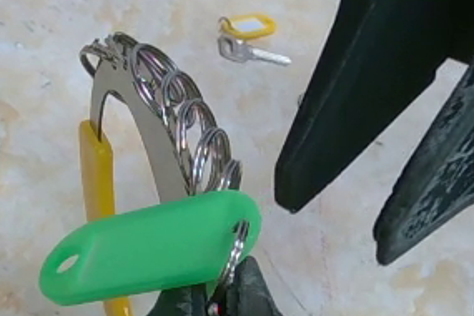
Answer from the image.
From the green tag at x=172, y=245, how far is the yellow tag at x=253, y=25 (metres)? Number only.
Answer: 0.374
